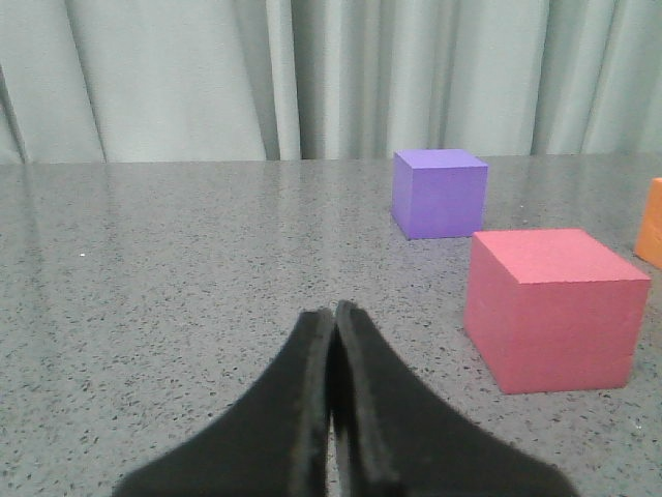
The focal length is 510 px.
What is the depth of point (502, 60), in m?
0.64
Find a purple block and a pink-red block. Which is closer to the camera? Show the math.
Purple block: at (440, 185), depth: about 39.6 cm
Pink-red block: at (557, 302), depth: about 22.3 cm
Depths: 22.3 < 39.6
Closer to the camera: pink-red block
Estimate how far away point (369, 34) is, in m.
0.64
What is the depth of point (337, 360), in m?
0.11
